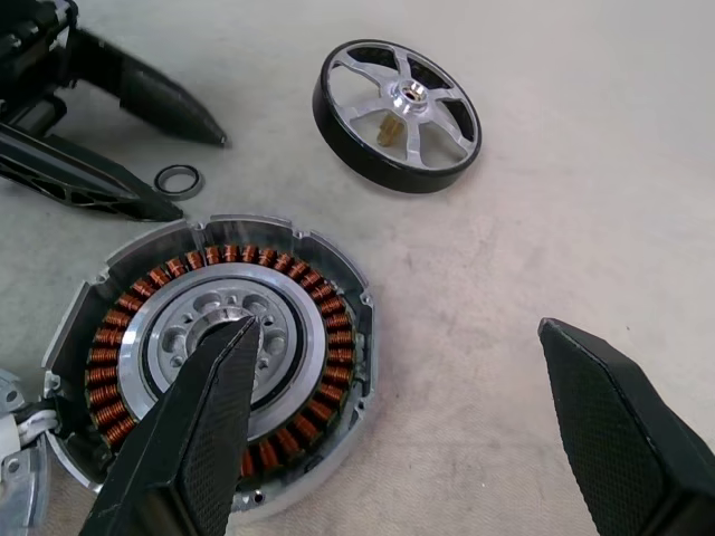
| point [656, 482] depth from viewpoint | 6 cm. |
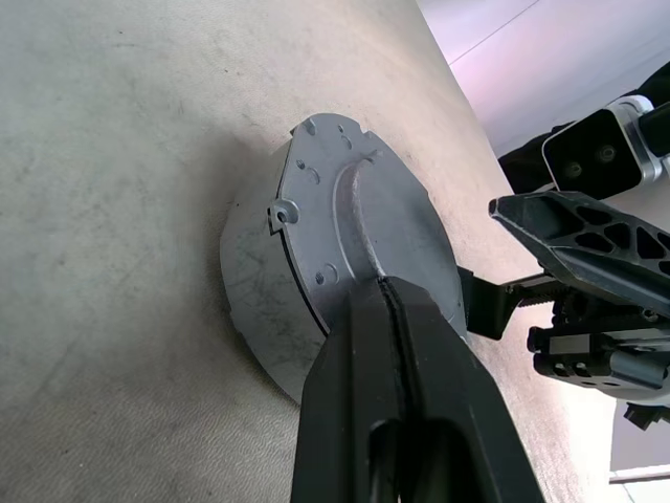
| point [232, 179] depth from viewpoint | 14 cm. |
